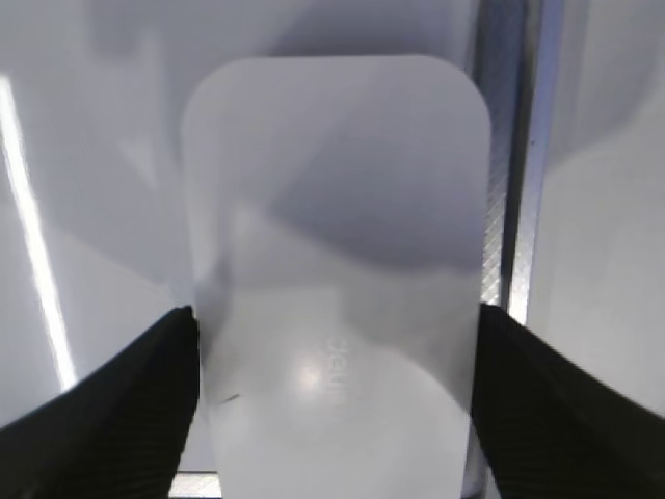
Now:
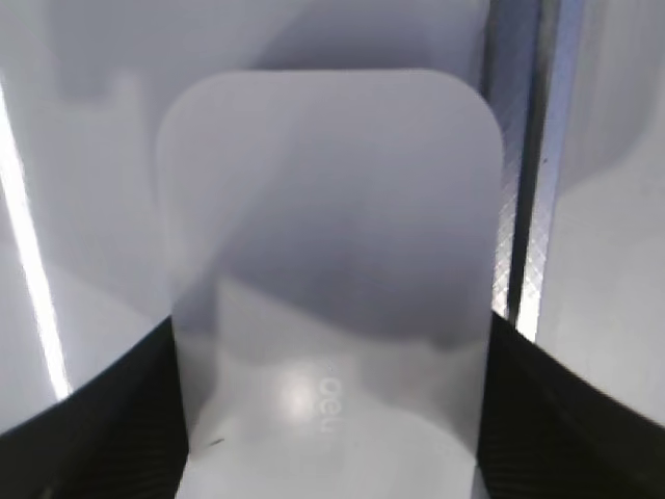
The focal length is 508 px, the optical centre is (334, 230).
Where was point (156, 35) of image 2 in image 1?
[176, 31]
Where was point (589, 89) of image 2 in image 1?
[575, 81]
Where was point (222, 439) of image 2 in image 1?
[238, 394]
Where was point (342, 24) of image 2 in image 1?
[346, 20]
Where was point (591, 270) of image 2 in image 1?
[581, 253]
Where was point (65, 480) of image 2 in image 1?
on the gripper
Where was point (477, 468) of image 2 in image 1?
[472, 426]
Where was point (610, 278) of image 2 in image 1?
[599, 260]
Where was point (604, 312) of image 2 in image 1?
[593, 293]
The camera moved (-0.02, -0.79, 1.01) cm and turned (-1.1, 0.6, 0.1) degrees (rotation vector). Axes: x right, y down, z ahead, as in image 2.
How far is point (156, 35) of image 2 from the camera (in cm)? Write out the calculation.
Same point in image 1: (176, 31)
Lens distortion: small
With the camera's turn undone = (176, 31) rotated by (1.1, -0.6, -0.1) degrees = (169, 19)
Disparity in y = 19 - 35 = -16 px
Pixels from centre = 19 - 230 = -211 px
Depth = (focal length * move down - pixels from centre * move ahead) / disparity = (508 * (-0.79) - (-211) * 1.01) / (-16) = (-401.32 - (-213.11)) / (-16) = -188.21 / (-16) = 11.8 cm
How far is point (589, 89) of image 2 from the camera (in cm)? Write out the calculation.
Same point in image 1: (575, 81)
Lens distortion: small
With the camera's turn undone = (575, 81) rotated by (1.1, -0.6, -0.1) degrees = (570, 71)
Disparity in x = 570 - 589 = -19 px
Pixels from centre = 570 - 334 = 236 px
Depth = (focal length * move right - pixels from centre * move ahead) / disparity = (508 * (-0.02) - 236 * 1.01) / (-19) = (-10.16 - 238.36) / (-19) = -248.52 / (-19) = 13.1 cm
